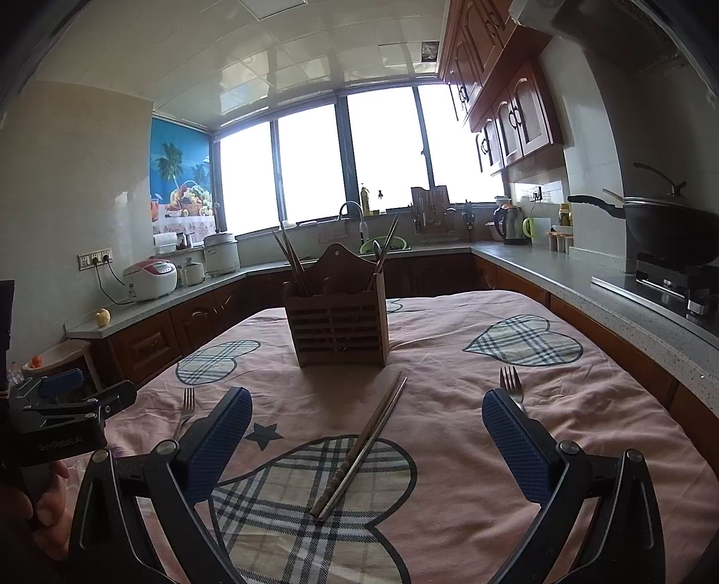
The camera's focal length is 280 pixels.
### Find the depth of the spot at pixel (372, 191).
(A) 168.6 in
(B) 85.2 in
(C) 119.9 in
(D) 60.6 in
(B) 85.2 in

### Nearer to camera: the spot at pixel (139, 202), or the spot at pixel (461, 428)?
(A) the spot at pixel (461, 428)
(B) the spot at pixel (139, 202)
(A) the spot at pixel (461, 428)

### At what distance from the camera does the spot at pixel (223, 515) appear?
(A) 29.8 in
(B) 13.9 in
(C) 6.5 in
(C) 6.5 in

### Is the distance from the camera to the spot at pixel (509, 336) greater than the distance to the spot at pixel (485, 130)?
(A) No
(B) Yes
(A) No

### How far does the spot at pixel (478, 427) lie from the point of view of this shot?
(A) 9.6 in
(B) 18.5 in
(A) 9.6 in

